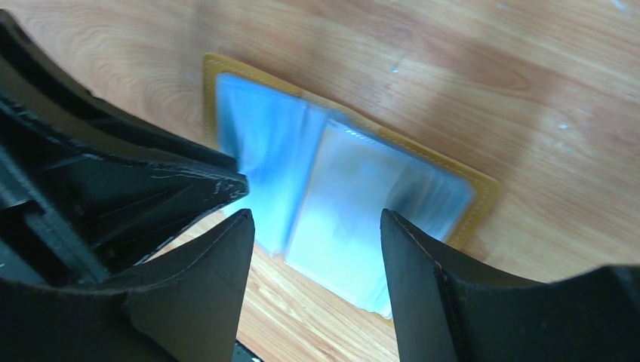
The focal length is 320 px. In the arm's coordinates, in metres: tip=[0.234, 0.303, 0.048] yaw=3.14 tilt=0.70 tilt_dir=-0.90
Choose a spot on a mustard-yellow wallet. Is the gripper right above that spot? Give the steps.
Mustard-yellow wallet: at (332, 169)
Spot straight below the gripper: (328, 199)
Offset right in the picture ~ 0.002 m
Offset up in the picture ~ 0.017 m
Picture right, in the arm's axes = (cos(yaw), sin(yaw)) = (cos(3.14), sin(3.14)) = (-1.000, 0.002)
Picture up, in the arm's axes = (-sin(yaw), cos(yaw)) = (-0.002, -1.000)
Move = offset right * picture right + offset up * picture up = 0.002 * (-1.000, 0.002) + 0.017 * (-0.002, -1.000) = (-0.002, -0.017) m
Target = tip + move = (0.234, 0.303) + (-0.002, -0.017) = (0.232, 0.286) m
Distance to move = sqrt((-0.002)**2 + (-0.017)**2) = 0.017 m
Lined up (within 0.02 m)? 0.017 < 0.02, so yes
